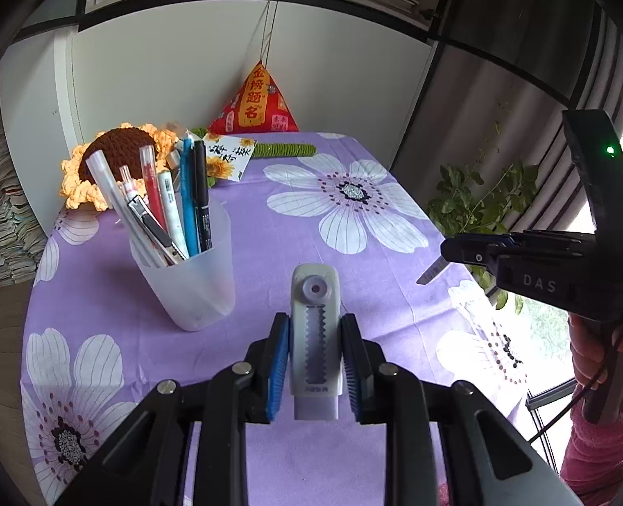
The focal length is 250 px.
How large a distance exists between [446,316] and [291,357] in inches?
8.70

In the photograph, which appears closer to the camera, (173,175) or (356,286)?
(356,286)

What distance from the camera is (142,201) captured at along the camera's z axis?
0.444ft

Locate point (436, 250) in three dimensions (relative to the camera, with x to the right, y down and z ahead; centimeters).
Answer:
(17.7, -0.4, 32.7)

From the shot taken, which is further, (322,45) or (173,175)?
(322,45)

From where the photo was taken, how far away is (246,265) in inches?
10.00

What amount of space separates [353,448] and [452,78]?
0.99 meters

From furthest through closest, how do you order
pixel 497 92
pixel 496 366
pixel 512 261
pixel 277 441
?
pixel 497 92 → pixel 496 366 → pixel 277 441 → pixel 512 261

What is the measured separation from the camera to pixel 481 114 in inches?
21.90

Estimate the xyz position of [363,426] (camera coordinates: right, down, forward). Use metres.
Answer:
(0.042, 0.142, 0.167)

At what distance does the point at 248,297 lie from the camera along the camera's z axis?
23.0cm

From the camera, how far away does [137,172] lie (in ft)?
0.87

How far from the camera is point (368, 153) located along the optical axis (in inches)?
19.08

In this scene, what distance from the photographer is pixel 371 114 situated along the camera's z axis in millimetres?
729

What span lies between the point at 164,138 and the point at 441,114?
0.85 metres

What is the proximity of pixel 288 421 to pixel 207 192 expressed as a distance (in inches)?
7.24

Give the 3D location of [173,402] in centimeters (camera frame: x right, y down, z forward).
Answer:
(-4.1, 4.4, 5.6)

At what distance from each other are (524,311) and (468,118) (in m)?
0.63

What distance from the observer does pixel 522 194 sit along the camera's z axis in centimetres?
50.8

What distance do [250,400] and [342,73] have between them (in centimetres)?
77.3

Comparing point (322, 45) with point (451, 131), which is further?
point (451, 131)

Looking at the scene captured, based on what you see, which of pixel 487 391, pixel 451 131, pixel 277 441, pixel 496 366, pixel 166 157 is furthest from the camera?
pixel 451 131

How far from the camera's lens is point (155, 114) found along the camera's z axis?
48.5 cm
